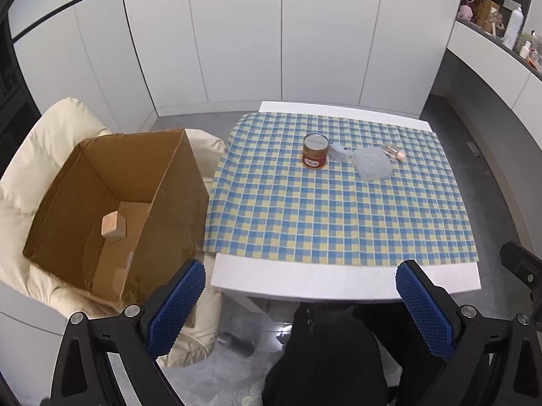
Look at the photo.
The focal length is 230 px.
camera depth of the box at column 145, row 177 (inches) = 16
the tin can at column 315, row 142 longest dimension (inches) = 3
the tin can at column 315, row 142 width estimate (inches) = 2
